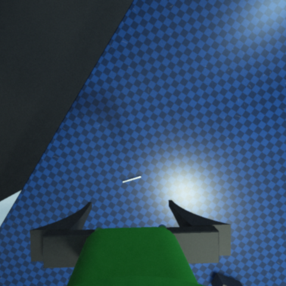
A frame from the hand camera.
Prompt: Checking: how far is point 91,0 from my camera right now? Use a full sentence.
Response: In this image, the depth of point 91,0 is roughly 36.6 centimeters.

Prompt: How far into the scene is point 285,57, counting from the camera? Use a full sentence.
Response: The distance from the camera to point 285,57 is 26.2 centimeters.

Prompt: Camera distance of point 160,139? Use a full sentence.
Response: Point 160,139 appears at a camera distance of 26.0 centimeters.

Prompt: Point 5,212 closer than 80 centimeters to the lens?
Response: No

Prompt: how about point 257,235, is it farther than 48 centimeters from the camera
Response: No

